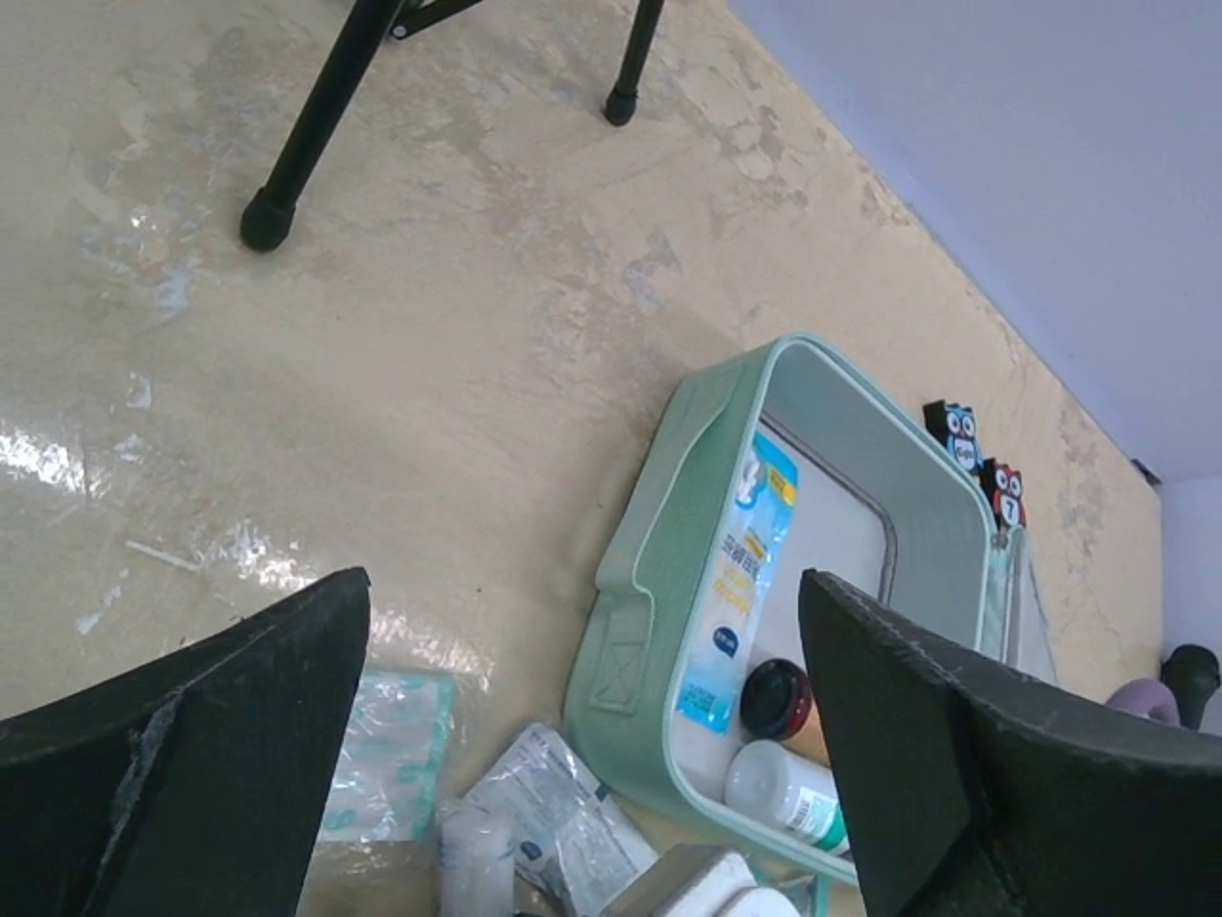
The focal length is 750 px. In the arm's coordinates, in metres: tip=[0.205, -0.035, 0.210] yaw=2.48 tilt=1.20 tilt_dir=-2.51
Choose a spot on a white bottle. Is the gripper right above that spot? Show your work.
White bottle: at (778, 788)
Spot straight below the gripper: (318, 628)
Offset right in the picture ≈ 0.222 m
Offset up in the picture ≈ -0.074 m
Picture right, in the arm's axes = (cos(yaw), sin(yaw)) = (cos(2.48), sin(2.48)) = (-0.789, 0.614)
Picture up, in the arm's axes = (-sin(yaw), cos(yaw)) = (-0.614, -0.789)
Move = offset right * picture right + offset up * picture up = 0.222 * (-0.789, 0.614) + (-0.074) * (-0.614, -0.789) = (-0.130, 0.195) m
New position = tip + move = (0.205, -0.035) + (-0.130, 0.195) = (0.075, 0.160) m
Length of the move = sqrt((-0.130)^2 + 0.195^2) = 0.234 m
Lined up (within 0.02 m)? 0.234 >= 0.02, so no
